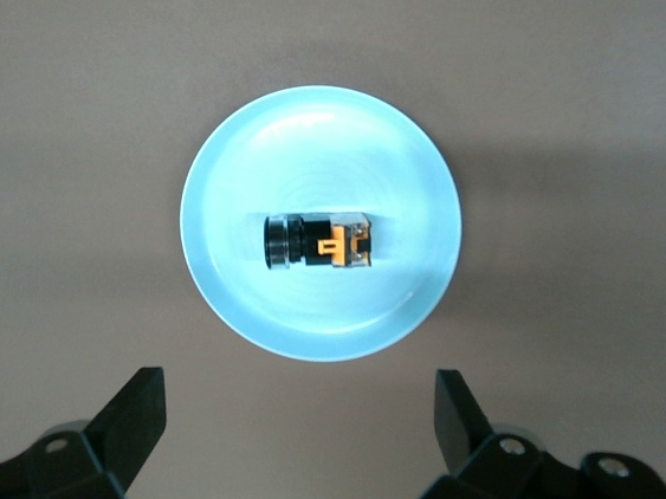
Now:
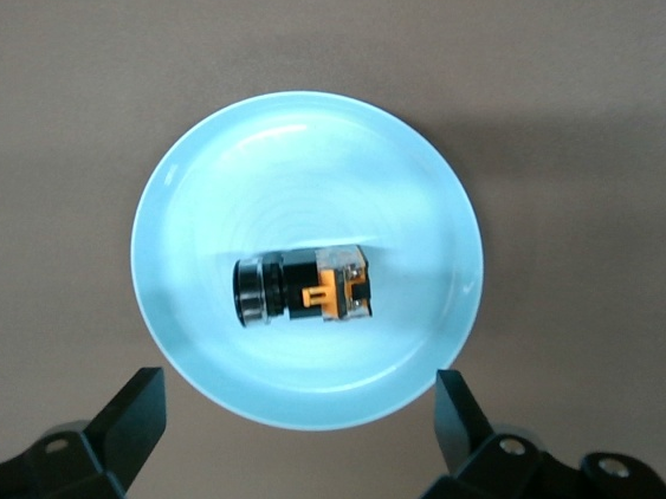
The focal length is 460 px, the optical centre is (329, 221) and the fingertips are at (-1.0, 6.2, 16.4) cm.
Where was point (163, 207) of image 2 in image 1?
[210, 171]
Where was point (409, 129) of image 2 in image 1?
[410, 121]
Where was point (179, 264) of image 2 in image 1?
[218, 219]
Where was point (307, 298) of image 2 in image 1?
[321, 248]
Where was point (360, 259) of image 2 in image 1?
[364, 221]
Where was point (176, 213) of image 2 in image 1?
[219, 177]
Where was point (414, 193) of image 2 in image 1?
[410, 174]
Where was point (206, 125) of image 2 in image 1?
[250, 108]
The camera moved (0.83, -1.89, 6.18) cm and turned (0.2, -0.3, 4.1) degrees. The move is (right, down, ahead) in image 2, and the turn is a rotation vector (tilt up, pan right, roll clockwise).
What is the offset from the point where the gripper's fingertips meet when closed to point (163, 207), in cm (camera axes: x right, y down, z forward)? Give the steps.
Same point in image 1: (210, 171)
Lens distortion: small
Corrected for the turn = (210, 171) rotated by (-0.2, 0.3, -4.1) degrees = (209, 181)
Shift in x = 209 - 163 = 46 px
Pixels from centre = 209 - 329 = -120 px
Depth = (focal length * move right - pixels from centre * move ahead) / shift = (460 * 0.83 - (-120) * 6.18) / 46 = (381.8 - (-741.6)) / 46 = 1123.4 / 46 = 24.4 cm
Right of the camera = (x - centre x) * depth / focal length = (163 - 329) * 24.4 / 460 = -8.8 cm
Down from the camera = (y - centre y) * depth / focal length = (207 - 221) * 24.4 / 460 = -0.7 cm
From the fingertips = (right, down, depth) - fingertips = (-8.8, -0.7, 24.4) - (-1.0, 6.2, 16.4) = (-7.8, -6.9, 8.0) cm
Between the fingers? no
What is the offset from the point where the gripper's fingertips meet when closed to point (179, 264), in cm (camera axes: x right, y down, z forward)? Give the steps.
Same point in image 1: (218, 219)
Lens distortion: small
Corrected for the turn = (218, 219) rotated by (-0.2, 0.3, -4.1) degrees = (221, 228)
Shift in x = 221 - 179 = 42 px
Pixels from centre = 221 - 329 = -108 px
Depth = (focal length * move right - pixels from centre * move ahead) / shift = (460 * 0.83 - (-108) * 6.18) / 42 = (381.8 - (-667.44)) / 42 = 1049.24 / 42 = 25.0 cm
Right of the camera = (x - centre x) * depth / focal length = (179 - 329) * 25.0 / 460 = -8.2 cm
Down from the camera = (y - centre y) * depth / focal length = (264 - 221) * 25.0 / 460 = 2.3 cm
From the fingertips = (right, down, depth) - fingertips = (-8.2, 2.3, 25.0) - (-1.0, 6.2, 16.4) = (-7.2, -3.9, 8.6) cm
Between the fingers? no
